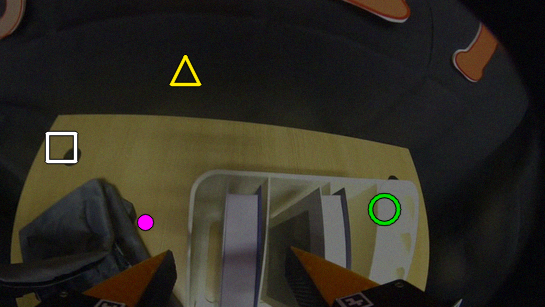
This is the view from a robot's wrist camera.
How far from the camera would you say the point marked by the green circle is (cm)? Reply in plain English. Depth: 27.1 cm.
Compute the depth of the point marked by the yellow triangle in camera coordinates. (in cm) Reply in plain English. The depth is 33.3 cm.
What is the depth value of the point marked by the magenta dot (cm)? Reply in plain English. 32.6 cm, roughly.
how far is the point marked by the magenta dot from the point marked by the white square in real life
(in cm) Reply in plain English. Close to 35.5 cm.
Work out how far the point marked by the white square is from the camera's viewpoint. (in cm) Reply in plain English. Around 34.2 cm.
